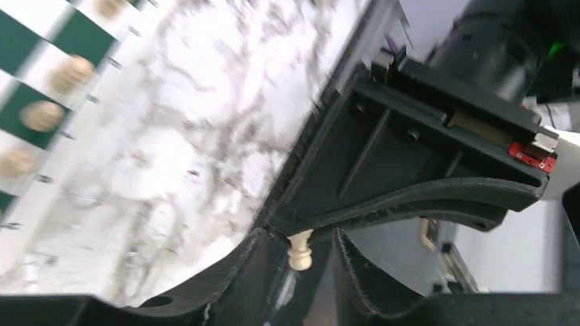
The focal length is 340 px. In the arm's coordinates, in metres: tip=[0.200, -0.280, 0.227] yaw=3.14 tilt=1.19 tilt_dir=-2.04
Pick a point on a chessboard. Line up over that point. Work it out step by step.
Chessboard: at (43, 34)
Where the gripper would land: (117, 233)
Error right in the picture ≈ -0.062 m
Error up in the picture ≈ 0.148 m
Picture right, in the arm's axes = (cos(yaw), sin(yaw)) = (cos(3.14), sin(3.14)) = (-1.000, 0.002)
Picture up, in the arm's axes = (-sin(yaw), cos(yaw)) = (-0.002, -1.000)
Move = error right * picture right + error up * picture up = -0.062 * (-1.000, 0.002) + 0.148 * (-0.002, -1.000) = (0.062, -0.148) m
Goal = tip + move = (0.200, -0.280) + (0.062, -0.148) = (0.262, -0.428) m
Distance to move = sqrt(0.062^2 + (-0.148)^2) = 0.160 m
Lined up to begin with (within 0.02 m)? 0.160 >= 0.02, so no
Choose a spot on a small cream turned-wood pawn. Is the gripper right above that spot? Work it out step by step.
Small cream turned-wood pawn: at (299, 253)
Where the gripper would land: (117, 233)
Error right in the picture ≈ 0.022 m
Error up in the picture ≈ -0.010 m
Picture right, in the arm's axes = (cos(yaw), sin(yaw)) = (cos(3.14), sin(3.14)) = (-1.000, 0.002)
Picture up, in the arm's axes = (-sin(yaw), cos(yaw)) = (-0.002, -1.000)
Move = error right * picture right + error up * picture up = 0.022 * (-1.000, 0.002) + (-0.010) * (-0.002, -1.000) = (-0.022, 0.010) m
Goal = tip + move = (0.200, -0.280) + (-0.022, 0.010) = (0.178, -0.270) m
Distance to move = sqrt((-0.022)^2 + 0.010^2) = 0.024 m
Lined up (within 0.02 m)? 0.024 >= 0.02, so no
